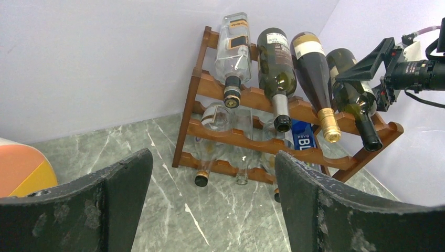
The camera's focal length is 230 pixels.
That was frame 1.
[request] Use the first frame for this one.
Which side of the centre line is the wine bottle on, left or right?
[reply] right
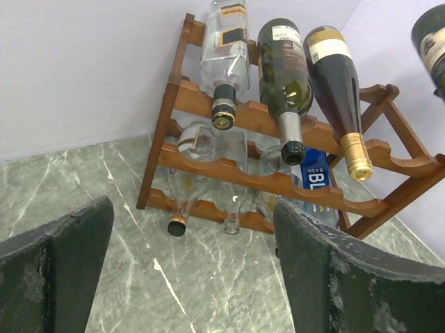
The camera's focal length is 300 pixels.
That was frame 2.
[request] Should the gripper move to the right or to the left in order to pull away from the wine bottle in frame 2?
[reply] left
